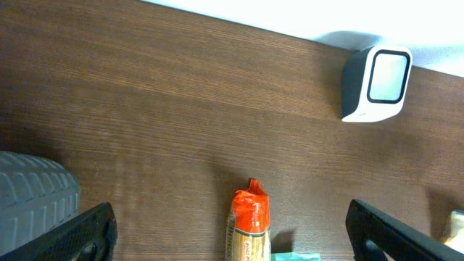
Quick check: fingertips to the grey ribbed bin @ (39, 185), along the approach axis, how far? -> 11.2 centimeters
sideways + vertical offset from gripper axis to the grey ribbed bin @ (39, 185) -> 19.2 centimeters to the left, 7.9 centimeters down
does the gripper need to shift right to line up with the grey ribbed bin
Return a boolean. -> False
